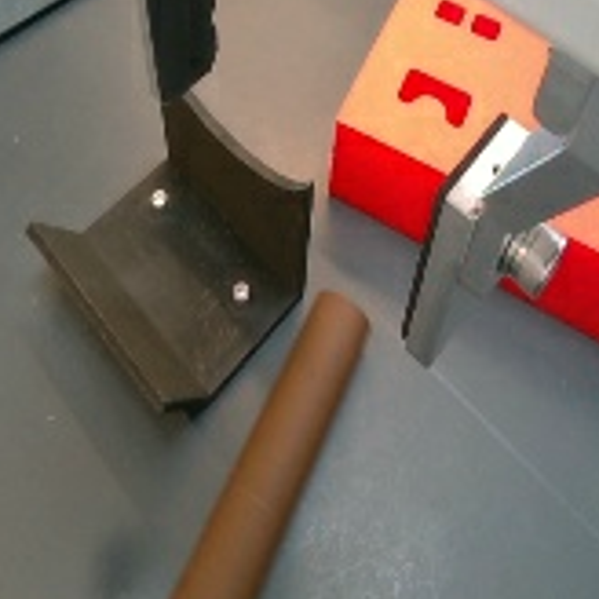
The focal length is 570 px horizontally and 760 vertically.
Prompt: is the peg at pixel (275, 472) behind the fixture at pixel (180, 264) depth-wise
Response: No

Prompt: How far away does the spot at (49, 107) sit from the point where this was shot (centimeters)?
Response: About 40.1 cm

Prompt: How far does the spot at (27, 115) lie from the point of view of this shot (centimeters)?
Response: About 39.7 cm

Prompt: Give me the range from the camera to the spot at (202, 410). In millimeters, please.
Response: About 309 mm

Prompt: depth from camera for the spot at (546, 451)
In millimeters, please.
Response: About 312 mm

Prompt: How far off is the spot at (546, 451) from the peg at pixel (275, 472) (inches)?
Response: About 5.8 in

